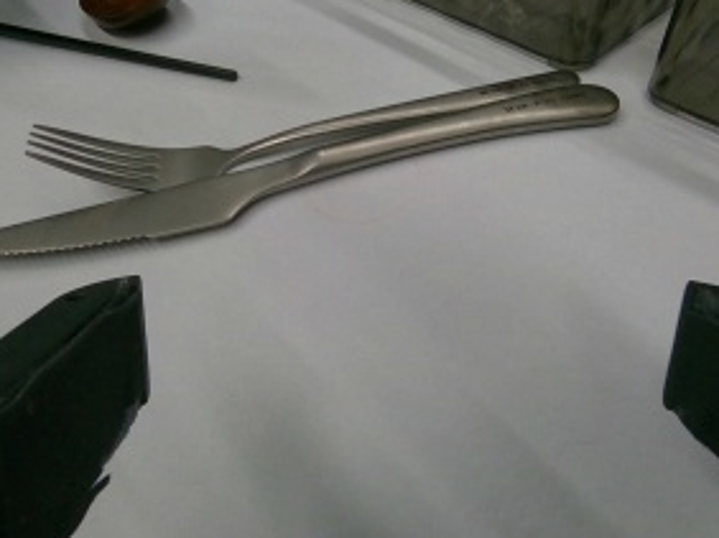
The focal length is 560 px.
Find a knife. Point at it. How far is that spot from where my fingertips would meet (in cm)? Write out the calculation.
Where the fingertips would meet: at (392, 287), depth ~ 11.2 cm
Knife: at (184, 210), depth ~ 18.0 cm
Ahead = object depth - fingertip depth = 18.0 - 11.2 = 6.8 cm
Right of the fingertips ~ -6.2 cm
Down from the fingertips ~ -2.1 cm
Total distance = sqrt(ahead**2 + right**2 + down**2) = sqrt(6.8**2 + (-6.2)**2 + (-2.1)**2) = 9.4 cm
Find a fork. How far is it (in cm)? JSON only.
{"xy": [144, 169], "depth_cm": 19.6}
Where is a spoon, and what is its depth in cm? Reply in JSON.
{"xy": [121, 6], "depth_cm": 25.8}
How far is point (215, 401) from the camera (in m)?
0.139
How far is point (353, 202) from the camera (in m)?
0.177
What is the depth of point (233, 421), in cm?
13.5
